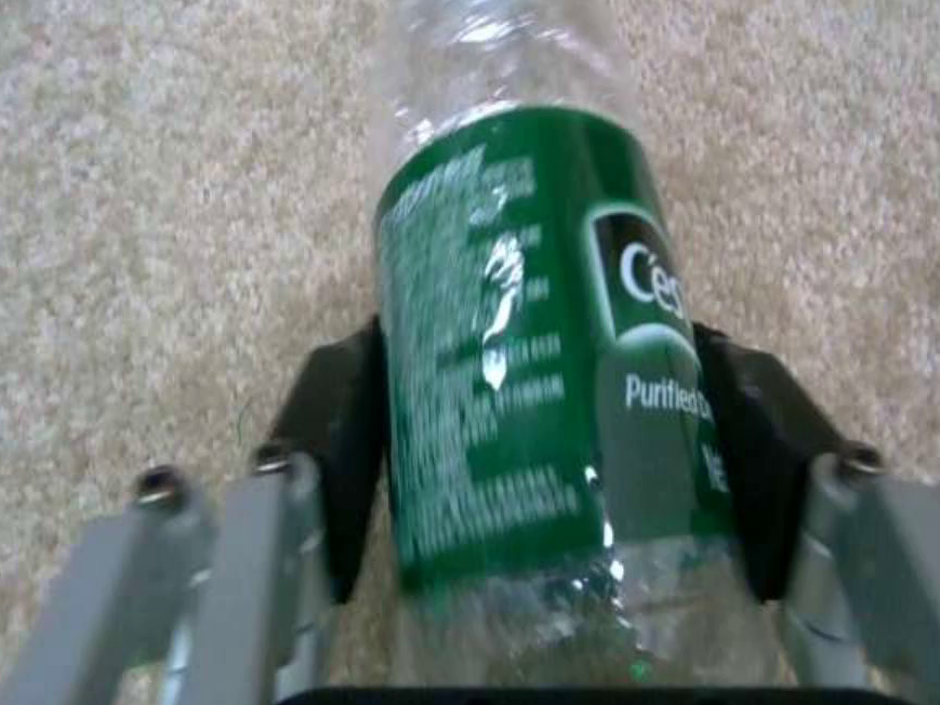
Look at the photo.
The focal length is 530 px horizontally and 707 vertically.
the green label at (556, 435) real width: 0.058 meters
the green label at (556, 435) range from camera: 0.085 meters
